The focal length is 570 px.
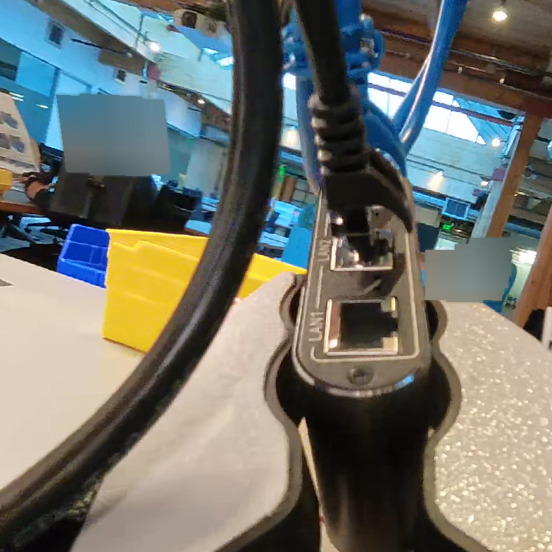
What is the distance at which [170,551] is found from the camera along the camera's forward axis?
67mm

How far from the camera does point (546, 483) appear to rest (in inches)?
2.70

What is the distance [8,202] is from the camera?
8.107 ft

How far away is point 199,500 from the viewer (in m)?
0.07

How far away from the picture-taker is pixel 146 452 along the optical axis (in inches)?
3.27

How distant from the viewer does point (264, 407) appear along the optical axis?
89mm

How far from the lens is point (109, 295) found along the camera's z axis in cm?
56.5

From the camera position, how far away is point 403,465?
0.314ft
